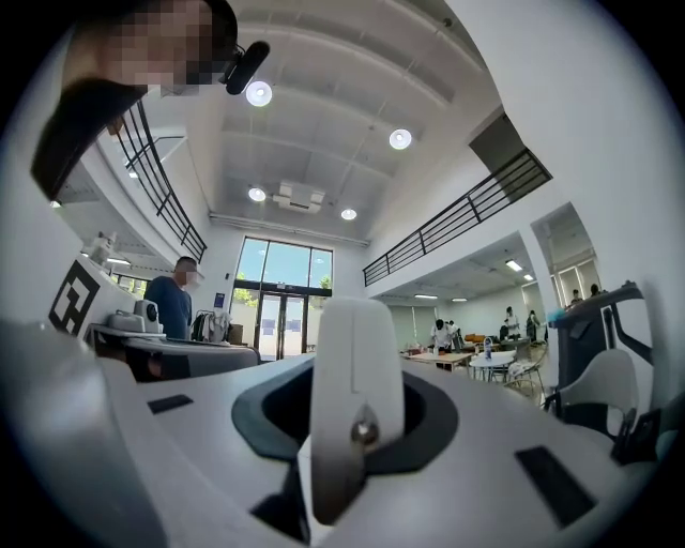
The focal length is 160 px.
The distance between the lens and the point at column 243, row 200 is 190.2in.
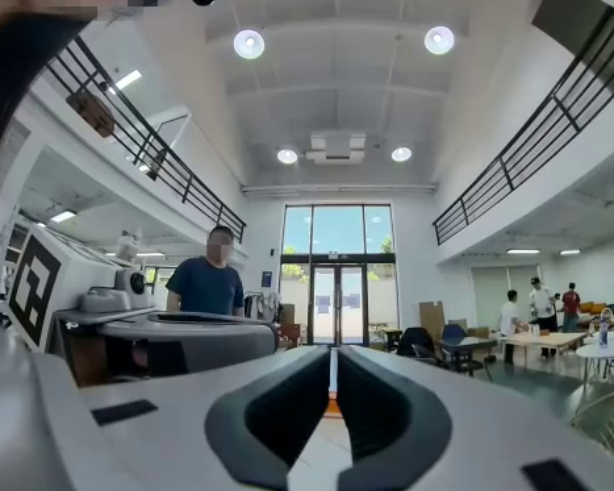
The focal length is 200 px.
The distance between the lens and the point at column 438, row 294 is 176.2in.
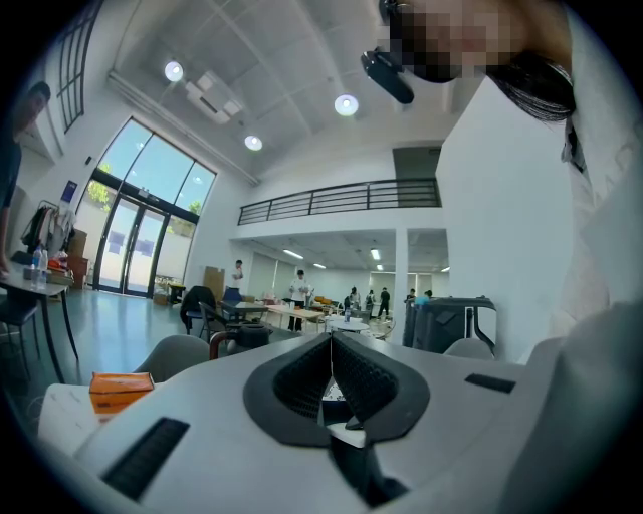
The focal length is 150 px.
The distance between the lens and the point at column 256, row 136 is 154.8in.
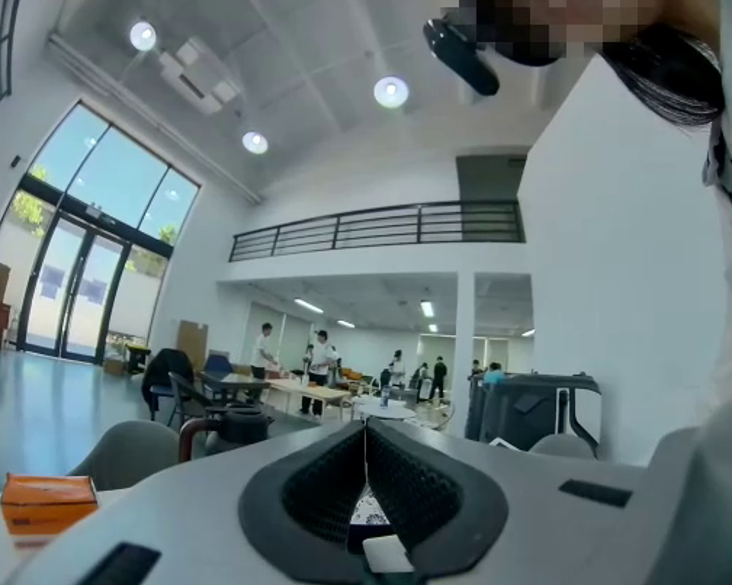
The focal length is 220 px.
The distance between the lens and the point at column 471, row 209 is 129.4in.
